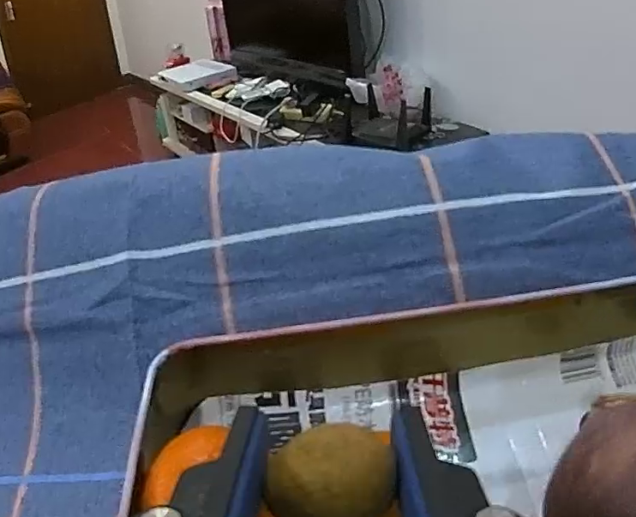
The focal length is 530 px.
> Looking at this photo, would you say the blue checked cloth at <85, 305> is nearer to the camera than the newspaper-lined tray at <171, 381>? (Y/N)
N
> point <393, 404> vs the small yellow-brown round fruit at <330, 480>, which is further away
Point <393, 404>
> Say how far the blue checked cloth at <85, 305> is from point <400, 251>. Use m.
0.13 m
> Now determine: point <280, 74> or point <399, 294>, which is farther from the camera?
Point <280, 74>
